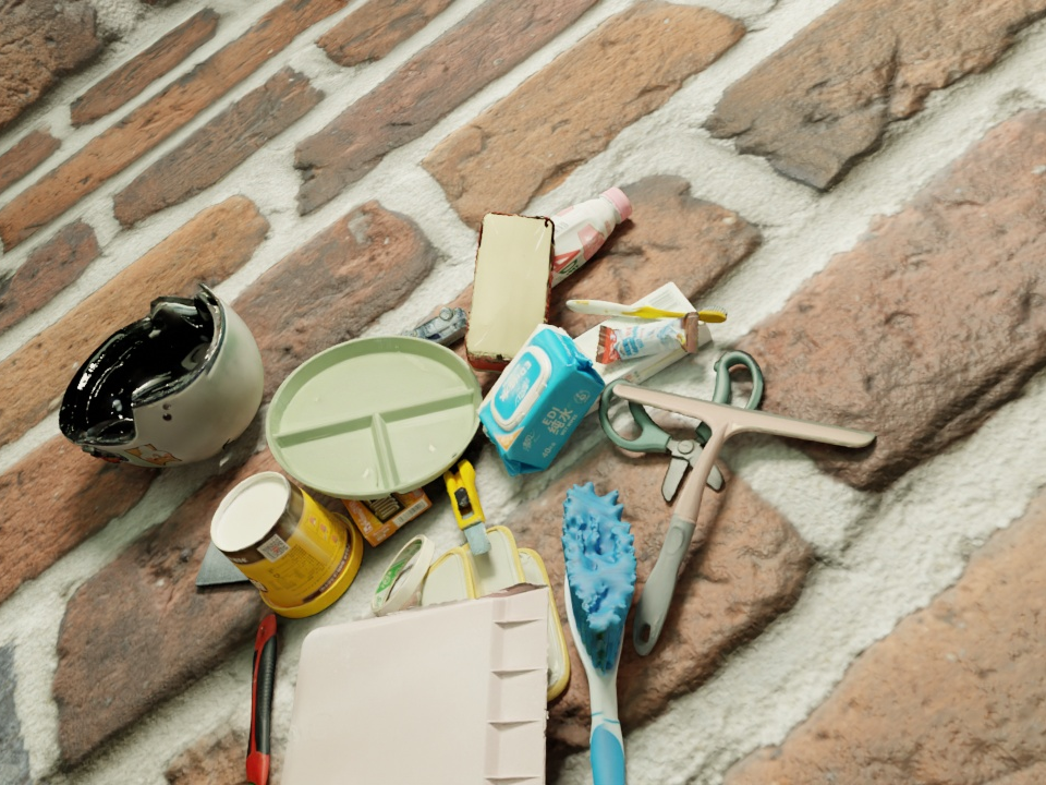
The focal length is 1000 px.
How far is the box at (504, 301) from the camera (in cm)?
107.5
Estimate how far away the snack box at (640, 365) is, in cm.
103.5
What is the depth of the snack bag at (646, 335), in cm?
99.3
